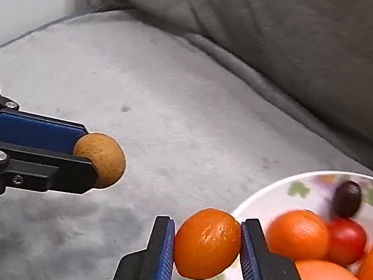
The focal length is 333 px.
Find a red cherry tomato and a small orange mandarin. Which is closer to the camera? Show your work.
Red cherry tomato: at (347, 239), depth ≈ 17.4 cm
Small orange mandarin: at (207, 243), depth ≈ 11.2 cm
Comparison: 11.2 < 17.4
Closer: small orange mandarin
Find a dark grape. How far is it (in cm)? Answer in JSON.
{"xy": [350, 198], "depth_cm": 18.6}
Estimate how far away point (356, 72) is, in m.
0.223
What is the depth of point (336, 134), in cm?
27.7
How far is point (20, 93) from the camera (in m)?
0.301
